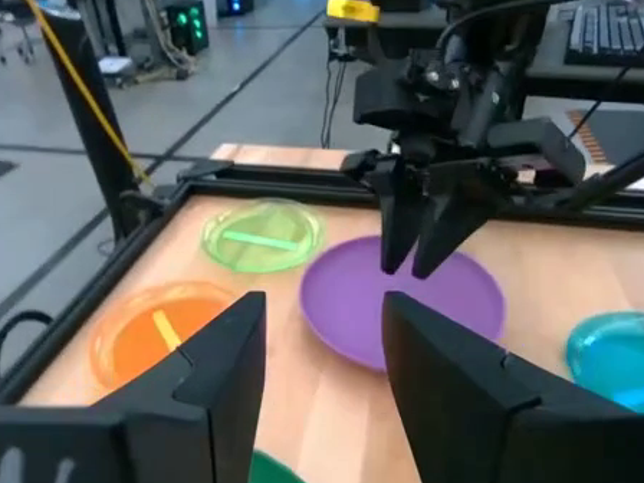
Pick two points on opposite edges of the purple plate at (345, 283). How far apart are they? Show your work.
Physical size ≈ 19.4 cm
Edges: (308, 321), (487, 273)
Size in the image = √((487 - 308)² + (321 - 273)²) = 185 px
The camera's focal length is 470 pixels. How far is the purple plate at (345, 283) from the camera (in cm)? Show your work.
Depth = focal length · physical size / size in the image = 470 · 19.4 / 185 = 49.3 cm
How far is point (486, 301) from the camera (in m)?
0.458
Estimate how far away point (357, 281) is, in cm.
51.5
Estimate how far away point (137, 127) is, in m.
3.543
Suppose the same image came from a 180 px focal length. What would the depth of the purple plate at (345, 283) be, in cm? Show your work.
Depth = focal length · physical size / size in the image = 180 · 19.4 / 185 = 18.9 cm
